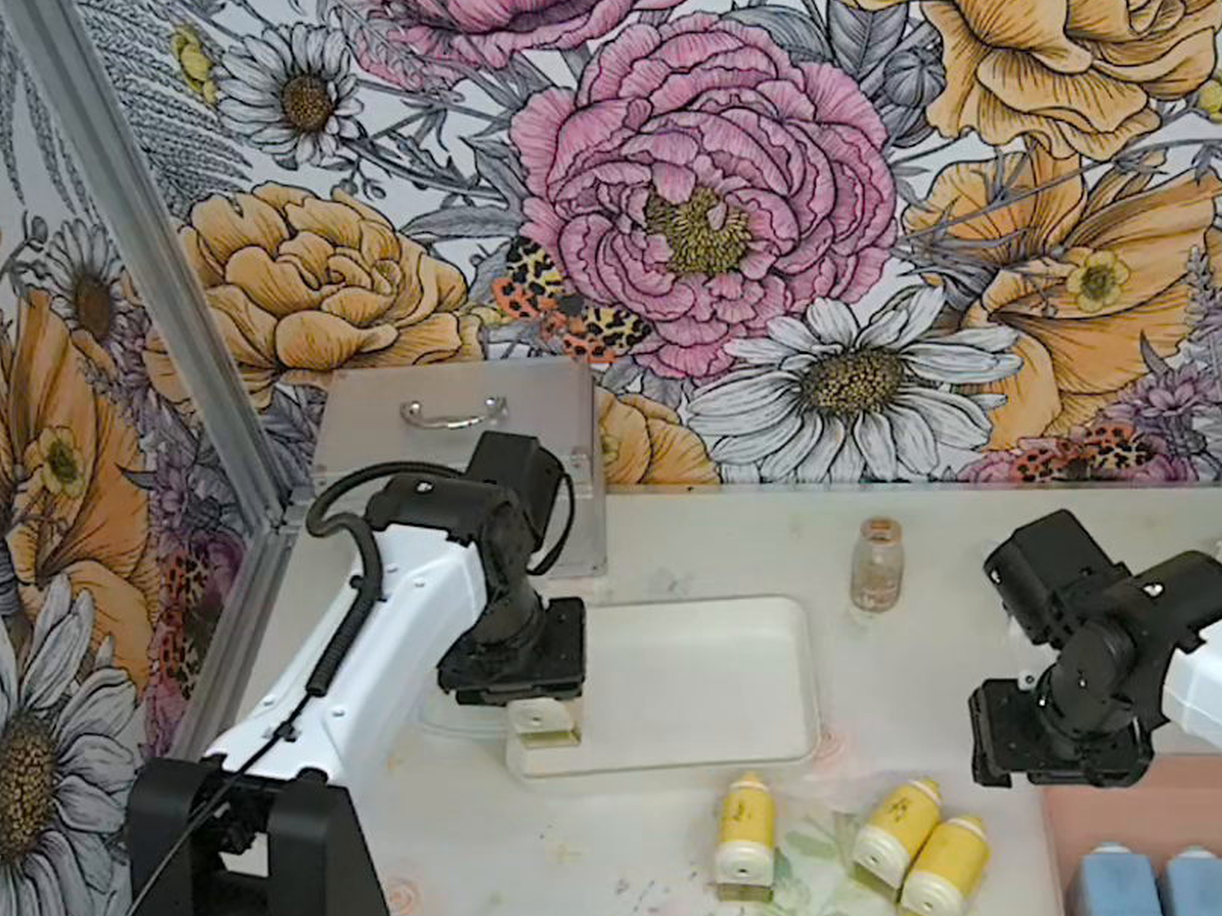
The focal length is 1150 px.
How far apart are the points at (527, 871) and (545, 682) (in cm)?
24.8
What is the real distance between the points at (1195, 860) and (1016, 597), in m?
0.319
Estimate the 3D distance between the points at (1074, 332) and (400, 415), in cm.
64.6
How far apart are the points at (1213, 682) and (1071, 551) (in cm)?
14.5
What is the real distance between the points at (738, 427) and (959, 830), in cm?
51.6
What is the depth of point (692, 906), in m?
0.945
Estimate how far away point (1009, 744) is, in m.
0.753
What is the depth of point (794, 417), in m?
1.208
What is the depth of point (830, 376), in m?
1.166
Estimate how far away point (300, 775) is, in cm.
50.2
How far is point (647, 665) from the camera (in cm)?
111.8
